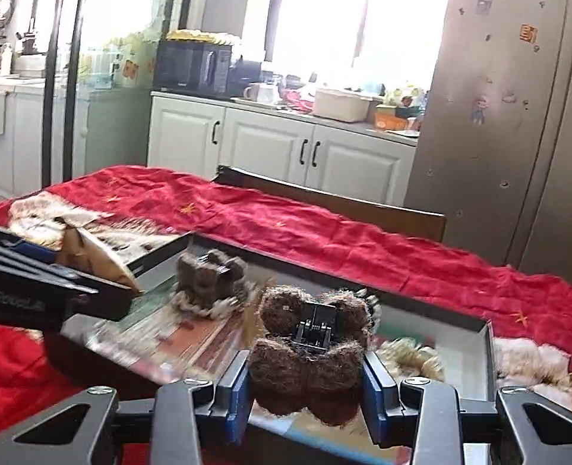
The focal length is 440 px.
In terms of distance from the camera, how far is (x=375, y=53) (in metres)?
2.118

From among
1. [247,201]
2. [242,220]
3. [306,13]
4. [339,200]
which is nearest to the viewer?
[242,220]

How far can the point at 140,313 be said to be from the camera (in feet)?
1.209

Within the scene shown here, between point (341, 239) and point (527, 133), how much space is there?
3.212 ft

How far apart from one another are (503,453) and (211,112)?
2103mm

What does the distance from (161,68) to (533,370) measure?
2.210 metres

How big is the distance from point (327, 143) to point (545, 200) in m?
0.943

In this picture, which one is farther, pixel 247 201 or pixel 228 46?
pixel 228 46

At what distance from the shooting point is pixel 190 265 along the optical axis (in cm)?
38.0

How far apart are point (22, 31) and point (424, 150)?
352.3 centimetres

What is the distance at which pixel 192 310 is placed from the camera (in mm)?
370

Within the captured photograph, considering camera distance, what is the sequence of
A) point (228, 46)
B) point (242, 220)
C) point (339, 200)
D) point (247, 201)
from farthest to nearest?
1. point (228, 46)
2. point (339, 200)
3. point (247, 201)
4. point (242, 220)

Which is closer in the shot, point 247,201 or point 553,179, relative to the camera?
point 247,201

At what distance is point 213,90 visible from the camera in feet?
6.652

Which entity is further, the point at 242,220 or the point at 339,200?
the point at 339,200

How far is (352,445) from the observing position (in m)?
0.263

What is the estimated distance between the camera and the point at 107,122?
6.958 feet

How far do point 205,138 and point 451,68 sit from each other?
4.024 ft

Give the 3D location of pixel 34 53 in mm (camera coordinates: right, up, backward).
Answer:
(-2059, 1478, -2985)

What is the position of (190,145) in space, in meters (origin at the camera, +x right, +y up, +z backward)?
(-0.475, 0.430, -2.139)

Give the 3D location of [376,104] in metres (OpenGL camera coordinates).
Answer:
(0.416, 0.602, -1.985)

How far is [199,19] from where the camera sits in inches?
91.79

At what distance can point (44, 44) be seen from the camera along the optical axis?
2.947 meters
